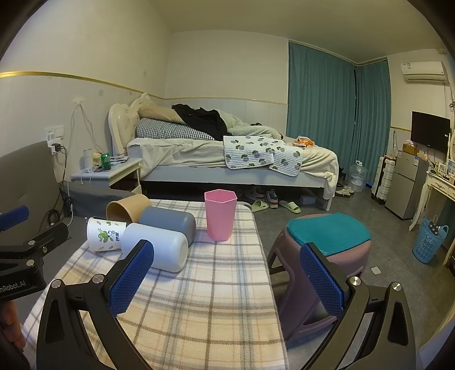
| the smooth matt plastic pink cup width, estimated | 5.6 centimetres |
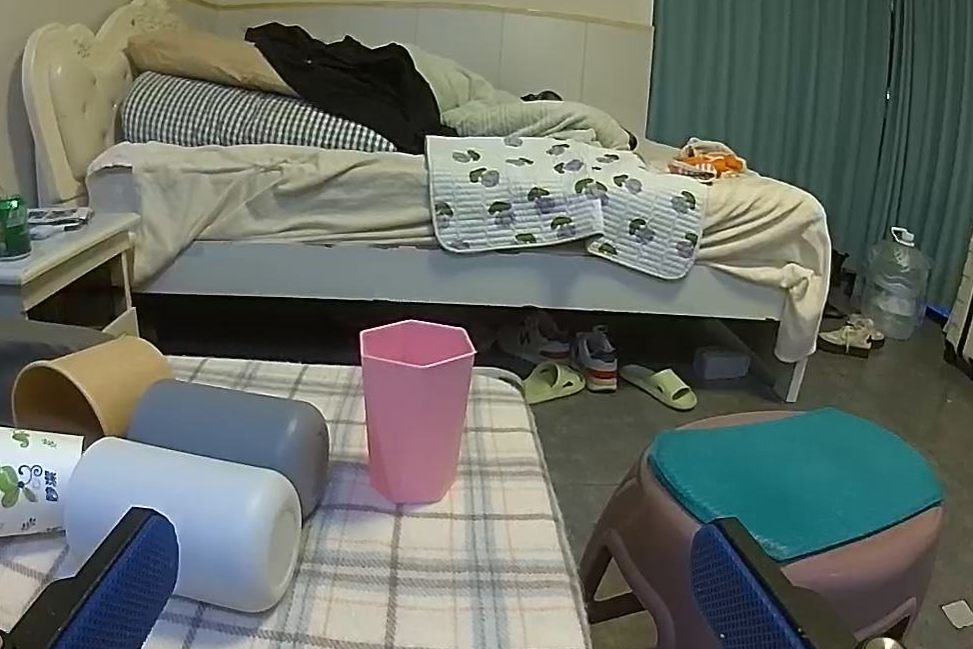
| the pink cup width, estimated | 5.6 centimetres |
